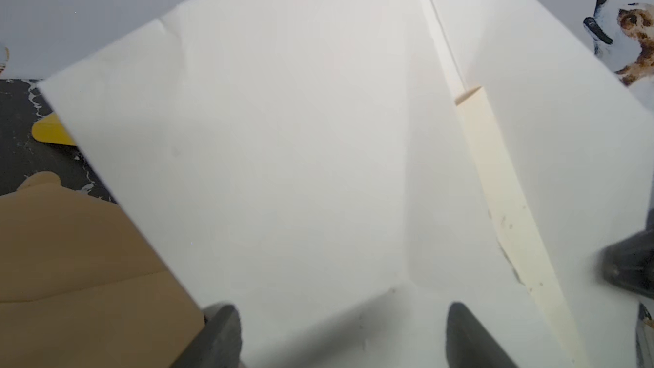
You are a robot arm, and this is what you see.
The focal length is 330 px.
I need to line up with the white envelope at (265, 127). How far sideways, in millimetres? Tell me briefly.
Estimate: 24 mm to the left.
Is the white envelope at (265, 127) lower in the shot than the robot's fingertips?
No.
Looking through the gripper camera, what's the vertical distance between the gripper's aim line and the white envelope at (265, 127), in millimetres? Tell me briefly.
Should be 46 mm up.
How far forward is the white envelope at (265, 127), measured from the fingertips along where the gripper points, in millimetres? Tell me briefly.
About 26 mm along the axis.
